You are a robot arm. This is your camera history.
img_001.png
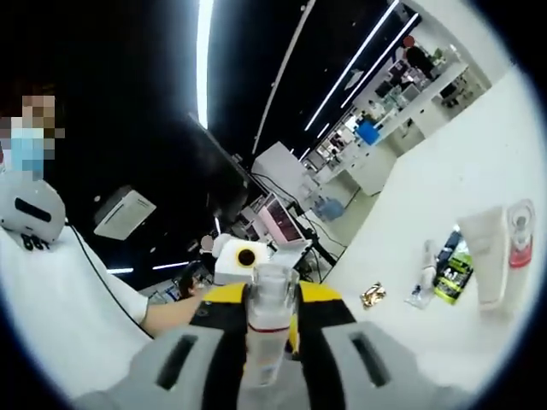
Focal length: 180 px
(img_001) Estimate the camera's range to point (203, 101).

1.70 meters

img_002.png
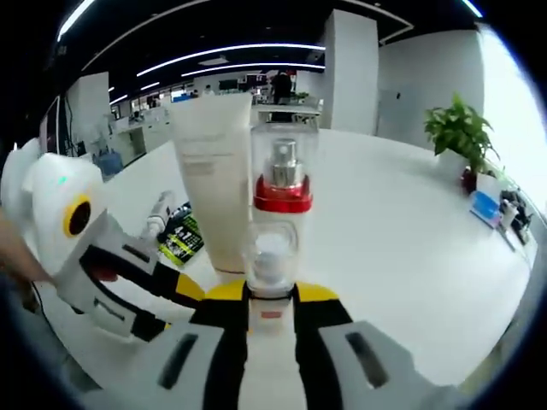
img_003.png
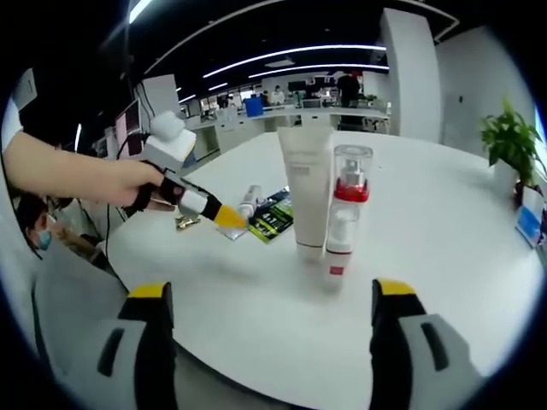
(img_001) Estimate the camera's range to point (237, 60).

1.76 meters

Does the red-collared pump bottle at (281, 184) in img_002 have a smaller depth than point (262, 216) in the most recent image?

Yes

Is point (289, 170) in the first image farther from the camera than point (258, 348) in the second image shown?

Yes

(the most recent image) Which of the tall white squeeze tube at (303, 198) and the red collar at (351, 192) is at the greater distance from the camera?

The tall white squeeze tube

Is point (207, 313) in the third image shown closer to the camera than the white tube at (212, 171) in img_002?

No

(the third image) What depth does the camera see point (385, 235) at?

0.26 meters

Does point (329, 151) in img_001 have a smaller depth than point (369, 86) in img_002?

No

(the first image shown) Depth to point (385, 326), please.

0.24 meters

